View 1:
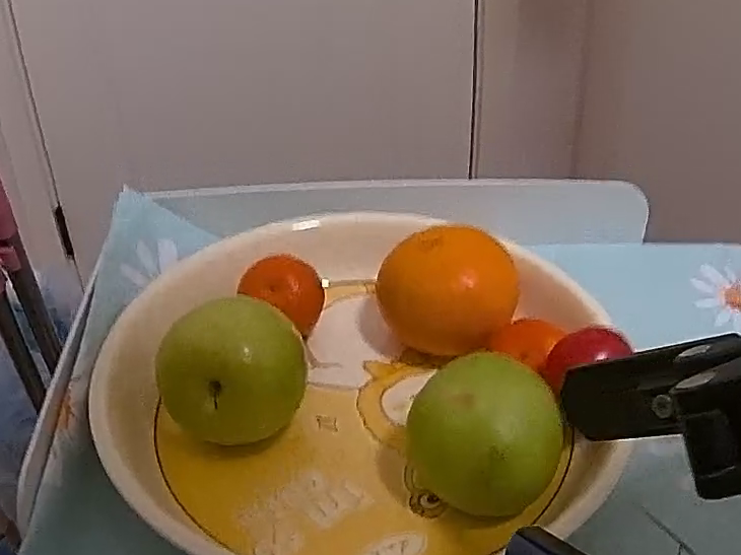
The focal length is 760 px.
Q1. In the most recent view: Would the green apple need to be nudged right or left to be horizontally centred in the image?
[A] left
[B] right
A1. B

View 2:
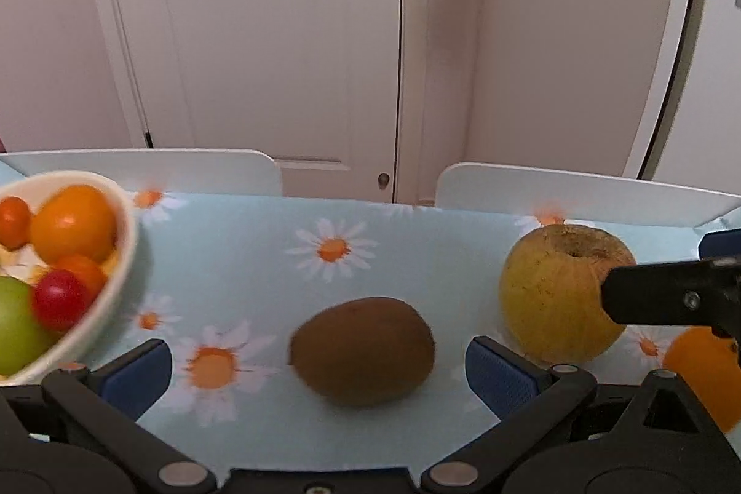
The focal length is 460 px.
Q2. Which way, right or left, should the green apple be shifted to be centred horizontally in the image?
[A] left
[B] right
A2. B

